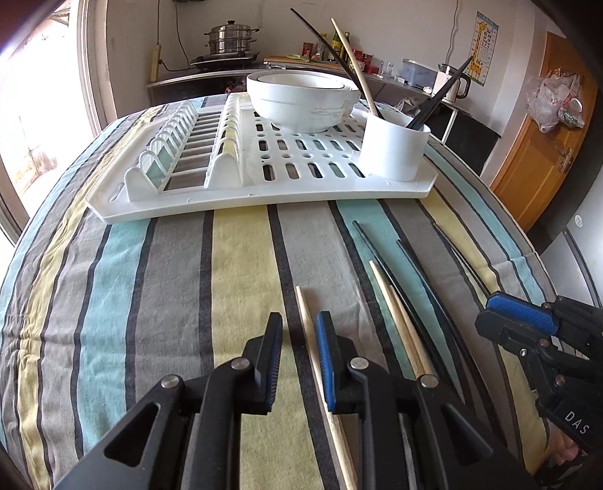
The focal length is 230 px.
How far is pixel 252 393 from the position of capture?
0.226 feet

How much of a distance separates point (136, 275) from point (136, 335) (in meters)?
0.046

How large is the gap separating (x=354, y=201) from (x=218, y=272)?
132 millimetres

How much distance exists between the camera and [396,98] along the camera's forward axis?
1213 mm

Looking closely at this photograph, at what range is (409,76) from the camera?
0.982 meters

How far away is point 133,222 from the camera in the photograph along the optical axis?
164 millimetres

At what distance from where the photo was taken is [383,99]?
127.3 centimetres

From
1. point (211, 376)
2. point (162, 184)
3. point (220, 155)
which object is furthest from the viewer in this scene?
point (162, 184)

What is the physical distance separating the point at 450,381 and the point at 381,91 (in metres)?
1.741

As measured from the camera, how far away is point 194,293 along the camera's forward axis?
134 millimetres

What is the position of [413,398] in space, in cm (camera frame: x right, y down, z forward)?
(4.0, 4.8, 6.2)

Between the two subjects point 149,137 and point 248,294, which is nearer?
point 248,294

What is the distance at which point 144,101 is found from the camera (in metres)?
0.809

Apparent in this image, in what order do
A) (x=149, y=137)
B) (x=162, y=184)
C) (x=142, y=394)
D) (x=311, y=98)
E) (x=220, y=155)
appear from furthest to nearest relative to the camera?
(x=149, y=137) → (x=311, y=98) → (x=162, y=184) → (x=220, y=155) → (x=142, y=394)

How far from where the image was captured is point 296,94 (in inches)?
8.05

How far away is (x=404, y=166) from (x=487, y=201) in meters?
0.191

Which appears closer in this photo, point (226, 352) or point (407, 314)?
point (226, 352)

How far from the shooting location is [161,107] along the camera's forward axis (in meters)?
0.373

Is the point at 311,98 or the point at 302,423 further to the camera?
the point at 311,98

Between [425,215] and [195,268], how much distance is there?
213 mm

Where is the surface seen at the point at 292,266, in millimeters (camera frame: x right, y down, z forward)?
(-4, 5, 154)

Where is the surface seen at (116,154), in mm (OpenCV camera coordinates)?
(-277, -160, 246)

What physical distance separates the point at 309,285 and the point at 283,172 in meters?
0.118
